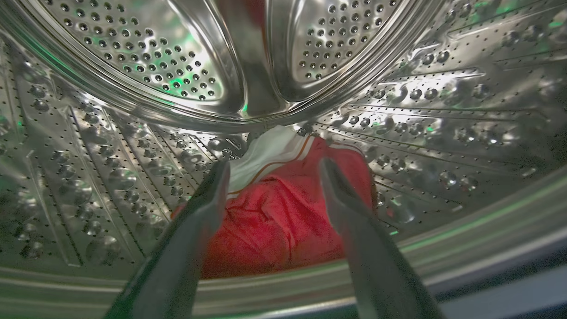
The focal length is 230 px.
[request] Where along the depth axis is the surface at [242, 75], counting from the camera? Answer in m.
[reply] 0.343 m or so.
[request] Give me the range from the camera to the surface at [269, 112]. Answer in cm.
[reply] Around 39.7 cm.
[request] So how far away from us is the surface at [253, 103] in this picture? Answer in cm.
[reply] Roughly 38.1 cm from the viewpoint.
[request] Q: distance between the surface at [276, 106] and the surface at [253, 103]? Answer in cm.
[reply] It comes to 4.0 cm.
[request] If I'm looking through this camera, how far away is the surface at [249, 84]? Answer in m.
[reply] That's 0.357 m.
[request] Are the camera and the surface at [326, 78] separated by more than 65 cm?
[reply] No.
